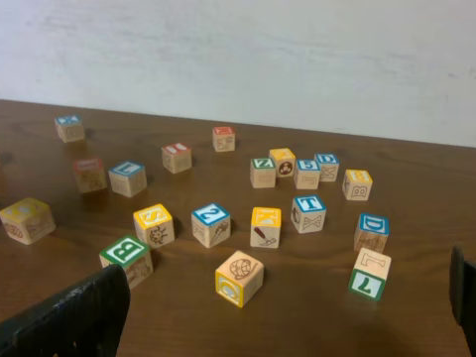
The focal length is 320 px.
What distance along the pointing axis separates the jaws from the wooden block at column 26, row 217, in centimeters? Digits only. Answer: 18.2
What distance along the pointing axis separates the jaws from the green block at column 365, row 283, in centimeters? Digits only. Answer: 15.5
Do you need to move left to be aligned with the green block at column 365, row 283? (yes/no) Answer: No
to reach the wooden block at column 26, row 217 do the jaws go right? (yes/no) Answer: No
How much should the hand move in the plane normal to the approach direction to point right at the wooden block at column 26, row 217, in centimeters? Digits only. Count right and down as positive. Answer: (-24.5, 8.7)
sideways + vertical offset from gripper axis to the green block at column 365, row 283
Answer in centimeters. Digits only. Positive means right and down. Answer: (7.1, 13.8)
